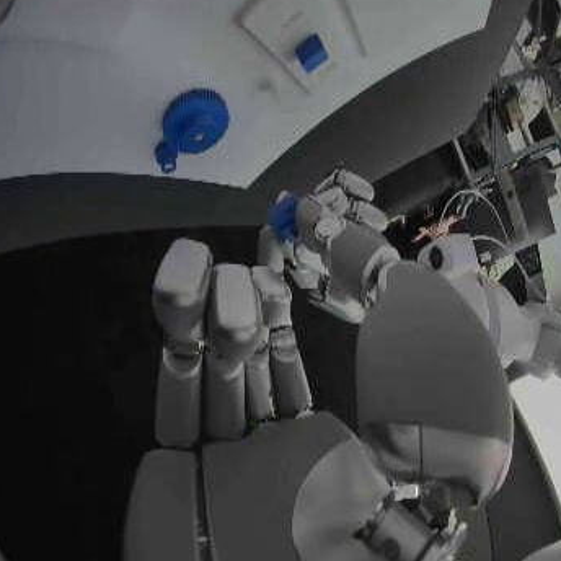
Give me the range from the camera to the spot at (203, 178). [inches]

11.0 inches, roughly.

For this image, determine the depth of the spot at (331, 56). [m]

It's 0.162 meters away.

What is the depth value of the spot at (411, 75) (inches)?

Roughly 8.1 inches.

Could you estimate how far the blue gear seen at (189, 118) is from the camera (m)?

Around 0.162 meters.

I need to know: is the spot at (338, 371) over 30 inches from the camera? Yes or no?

yes

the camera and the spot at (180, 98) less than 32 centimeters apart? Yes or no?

yes

